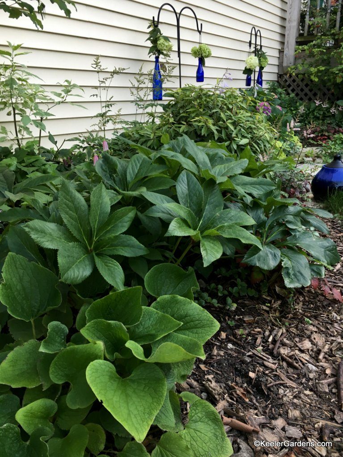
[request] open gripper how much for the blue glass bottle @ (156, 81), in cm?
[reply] 7 cm
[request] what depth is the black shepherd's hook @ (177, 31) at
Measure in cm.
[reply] 384 cm
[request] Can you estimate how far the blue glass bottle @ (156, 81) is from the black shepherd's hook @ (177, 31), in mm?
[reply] 528 mm
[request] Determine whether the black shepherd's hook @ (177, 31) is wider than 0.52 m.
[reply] No
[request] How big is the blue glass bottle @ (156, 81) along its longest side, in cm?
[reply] 31 cm
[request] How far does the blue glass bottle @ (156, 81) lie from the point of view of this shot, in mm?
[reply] 3606 mm
